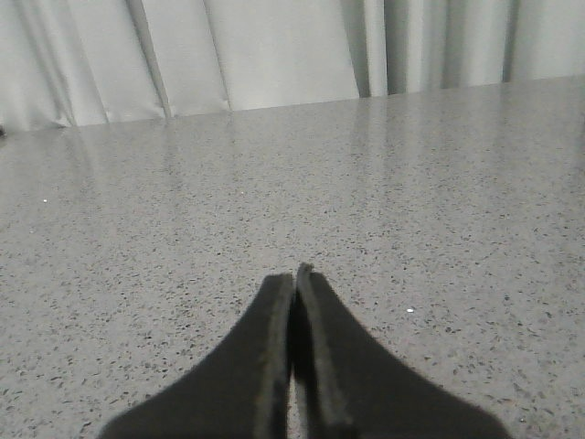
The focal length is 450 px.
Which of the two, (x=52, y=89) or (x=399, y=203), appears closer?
(x=399, y=203)

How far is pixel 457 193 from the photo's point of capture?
13.71 inches

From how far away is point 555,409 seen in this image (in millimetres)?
172

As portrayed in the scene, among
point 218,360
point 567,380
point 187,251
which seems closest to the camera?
point 218,360

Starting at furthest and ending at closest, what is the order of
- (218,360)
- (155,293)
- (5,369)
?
(155,293)
(5,369)
(218,360)

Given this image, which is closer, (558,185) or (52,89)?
(558,185)

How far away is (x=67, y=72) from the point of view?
0.64 m

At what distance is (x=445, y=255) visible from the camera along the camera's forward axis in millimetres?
272

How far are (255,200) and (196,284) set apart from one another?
117mm

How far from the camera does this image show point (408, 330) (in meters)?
0.22

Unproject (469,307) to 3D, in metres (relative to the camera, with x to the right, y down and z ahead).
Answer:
(0.089, 0.055, 0.229)

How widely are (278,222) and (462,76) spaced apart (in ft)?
1.61

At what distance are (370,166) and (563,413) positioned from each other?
0.893 ft

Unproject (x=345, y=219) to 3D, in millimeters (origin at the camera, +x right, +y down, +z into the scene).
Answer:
(38, 14, 327)

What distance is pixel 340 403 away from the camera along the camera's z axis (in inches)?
2.51

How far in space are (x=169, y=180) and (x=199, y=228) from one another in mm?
114

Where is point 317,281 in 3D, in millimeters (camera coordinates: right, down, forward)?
(6, 20, 112)

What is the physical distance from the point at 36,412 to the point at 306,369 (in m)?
0.17

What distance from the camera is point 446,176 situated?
0.38 m

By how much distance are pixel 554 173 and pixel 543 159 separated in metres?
0.03

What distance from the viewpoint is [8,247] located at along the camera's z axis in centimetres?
33.7

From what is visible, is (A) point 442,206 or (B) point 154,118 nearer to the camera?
(A) point 442,206

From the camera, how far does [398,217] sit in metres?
0.32
